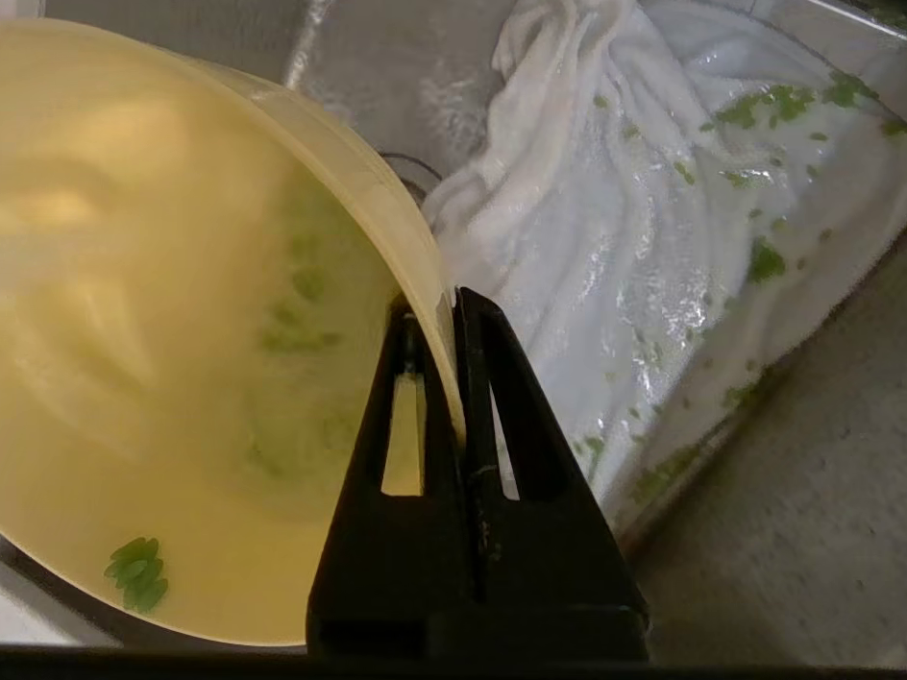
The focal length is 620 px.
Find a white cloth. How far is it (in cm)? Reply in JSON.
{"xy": [665, 230], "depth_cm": 37.3}
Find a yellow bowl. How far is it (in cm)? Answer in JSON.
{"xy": [127, 400], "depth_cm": 18.3}
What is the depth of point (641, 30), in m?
0.351
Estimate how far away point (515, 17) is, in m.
0.366
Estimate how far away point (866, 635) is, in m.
0.229
